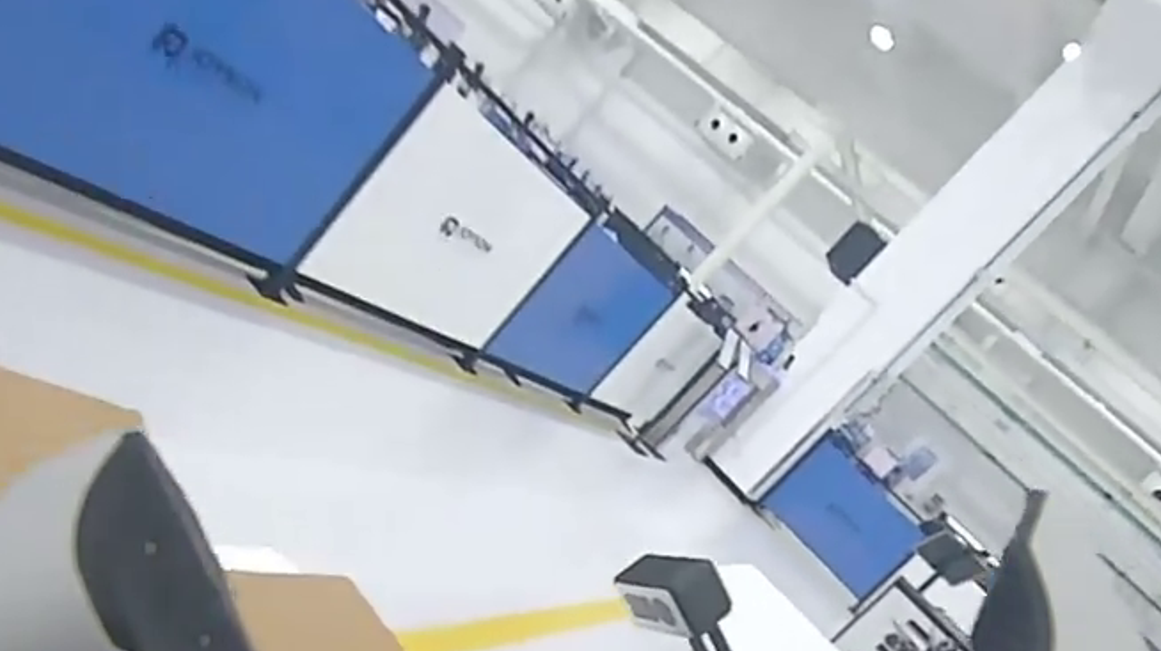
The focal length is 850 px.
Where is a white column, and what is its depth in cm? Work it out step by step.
Location: (1037, 139)
Opposite edges: (939, 189), (1015, 256)
Apparent size = √((1015 - 939)² + (256 - 189)²) = 101 px
True size ≈ 80.2 cm
Distance = focal length · true size / apparent size = 850 · 80.2 / 101 = 675.0 cm
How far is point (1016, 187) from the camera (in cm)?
655.3
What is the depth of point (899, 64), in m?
7.180
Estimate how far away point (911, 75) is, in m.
7.161
